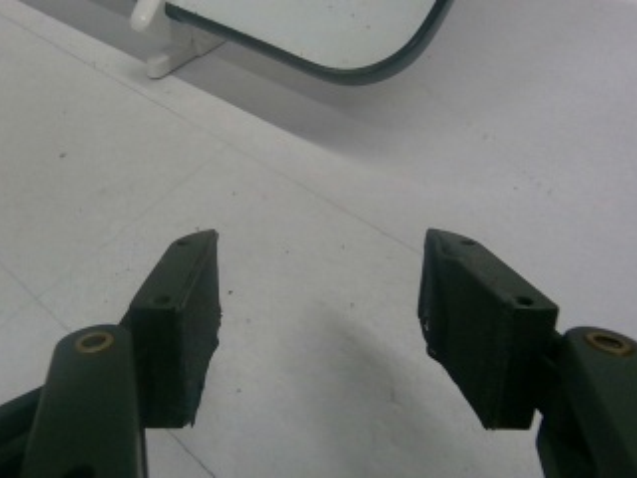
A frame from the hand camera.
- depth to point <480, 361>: 7.9 cm
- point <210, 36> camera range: 21.1 cm
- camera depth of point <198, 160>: 17.2 cm
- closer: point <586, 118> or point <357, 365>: Point <357, 365>
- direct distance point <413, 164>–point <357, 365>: 8.7 cm
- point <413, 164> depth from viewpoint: 17.7 cm
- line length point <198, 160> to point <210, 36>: 7.9 cm
